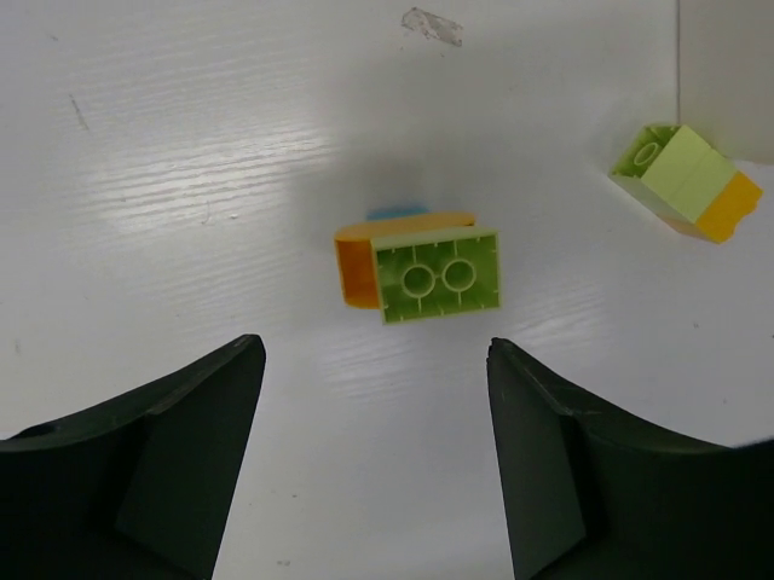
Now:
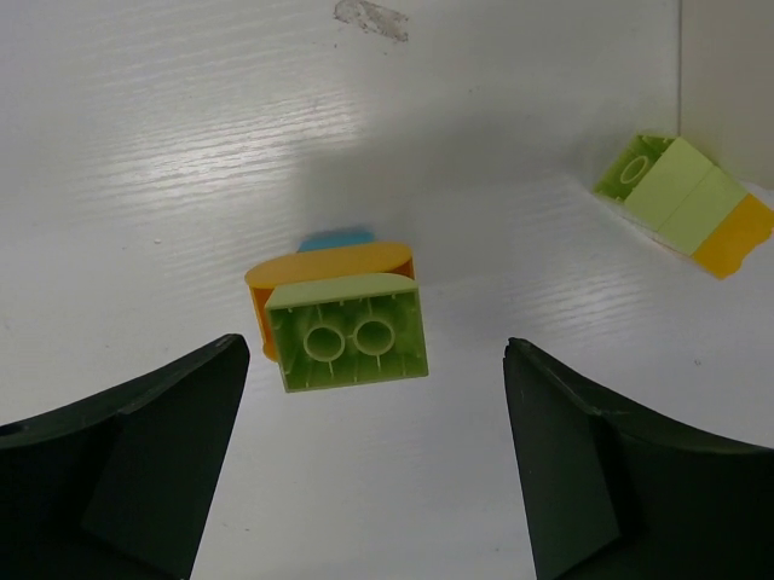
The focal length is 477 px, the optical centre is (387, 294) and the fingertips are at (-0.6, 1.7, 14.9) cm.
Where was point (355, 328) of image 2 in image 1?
[444, 268]
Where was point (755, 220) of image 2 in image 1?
[744, 193]
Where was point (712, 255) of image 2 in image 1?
[711, 223]
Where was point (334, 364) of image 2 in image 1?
[423, 301]
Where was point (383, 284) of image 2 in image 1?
[468, 230]
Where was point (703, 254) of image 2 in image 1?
[704, 221]
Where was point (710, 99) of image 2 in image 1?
[706, 95]
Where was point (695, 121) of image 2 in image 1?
[693, 115]
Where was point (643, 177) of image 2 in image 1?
[655, 158]
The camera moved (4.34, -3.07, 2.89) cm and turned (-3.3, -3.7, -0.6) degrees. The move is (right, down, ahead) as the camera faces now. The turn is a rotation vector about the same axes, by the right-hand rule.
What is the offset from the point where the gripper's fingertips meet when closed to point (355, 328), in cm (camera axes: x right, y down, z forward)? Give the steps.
Match in image 1: (444, 268)
Lens distortion: small
Without the rotation = (444, 268) rotated by (3.3, 3.7, 0.6) degrees = (476, 241)
Disparity in x = 476 - 355 = 121 px
Pixels from centre = 476 - 387 = 89 px
Depth = (focal length * move right - pixels from centre * move ahead) / disparity = (477 * 4.34 - 89 * 2.89) / 121 = (2070.18 - 257.21) / 121 = 1812.97 / 121 = 15.0 cm
Right of the camera = (x - centre x) * depth / focal length = (355 - 387) * 15.0 / 477 = -1.0 cm
Down from the camera = (y - centre y) * depth / focal length = (328 - 294) * 15.0 / 477 = 1.1 cm
Offset = (right, down, depth) - fingertips = (-1.0, 1.1, 15.0) - (-0.6, 1.7, 14.9) = (-0.4, -0.6, 0.1) cm
Would closing now pinch that exact spot? yes
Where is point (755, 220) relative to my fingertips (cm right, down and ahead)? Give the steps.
Match in image 1: (744, 193)
Lens distortion: small
Without the rotation = (744, 193) rotated by (3.3, 3.7, 0.6) degrees = (802, 162)
Disparity in y = 162 - 220 = -58 px
Pixels from centre = 162 - 294 = -132 px
Depth = (focal length * move down - pixels from centre * move ahead) / disparity = (477 * (-3.07) - (-132) * 2.89) / (-58) = (-1464.39 - (-381.48)) / (-58) = -1082.91 / (-58) = 18.7 cm
Right of the camera ~ 14.7 cm
Down from the camera ~ -2.9 cm
Offset = (right, down, depth) - fingertips = (14.7, -2.9, 18.7) - (-0.6, 1.7, 14.9) = (15.3, -4.6, 3.8) cm
Would closing now pinch that exact spot? no
